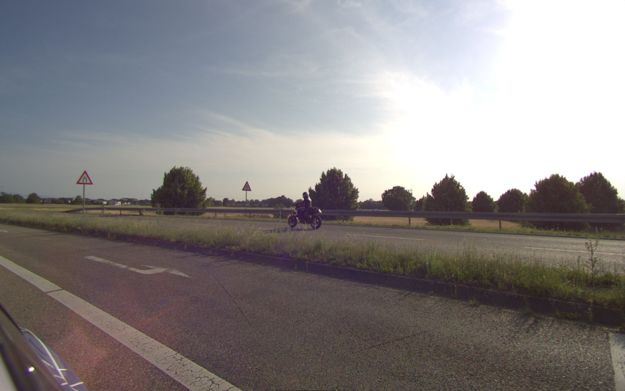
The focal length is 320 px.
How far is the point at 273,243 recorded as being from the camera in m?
8.28

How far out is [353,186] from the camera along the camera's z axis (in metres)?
32.3

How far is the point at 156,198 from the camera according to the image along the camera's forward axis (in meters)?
34.6

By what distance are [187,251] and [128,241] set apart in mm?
3888

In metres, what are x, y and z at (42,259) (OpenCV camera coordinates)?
(-7.17, 1.71, 8.76)

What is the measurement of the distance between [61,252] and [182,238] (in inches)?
143

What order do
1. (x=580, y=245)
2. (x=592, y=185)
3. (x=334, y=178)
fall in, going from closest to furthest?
(x=580, y=245), (x=334, y=178), (x=592, y=185)

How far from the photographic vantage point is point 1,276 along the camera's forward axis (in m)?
6.69

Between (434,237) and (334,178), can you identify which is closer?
(434,237)

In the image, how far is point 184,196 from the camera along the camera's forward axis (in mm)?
35121

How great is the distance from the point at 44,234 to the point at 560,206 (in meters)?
45.1

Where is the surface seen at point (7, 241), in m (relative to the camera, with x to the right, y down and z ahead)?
(-12.20, 1.85, 13.21)

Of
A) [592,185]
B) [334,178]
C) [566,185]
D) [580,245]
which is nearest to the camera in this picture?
[580,245]

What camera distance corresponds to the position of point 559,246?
930 cm

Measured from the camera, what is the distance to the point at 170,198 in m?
35.4

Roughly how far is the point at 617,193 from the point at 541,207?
1963 cm

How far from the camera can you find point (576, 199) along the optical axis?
35.0m

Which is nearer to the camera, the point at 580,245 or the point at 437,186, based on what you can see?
the point at 580,245

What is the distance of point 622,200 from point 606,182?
3.20m

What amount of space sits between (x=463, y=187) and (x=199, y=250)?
29.8 meters

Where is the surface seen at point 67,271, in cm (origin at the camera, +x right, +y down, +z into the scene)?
(-529, 164, 716)

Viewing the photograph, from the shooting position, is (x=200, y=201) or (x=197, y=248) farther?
(x=200, y=201)

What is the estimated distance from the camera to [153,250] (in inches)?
391
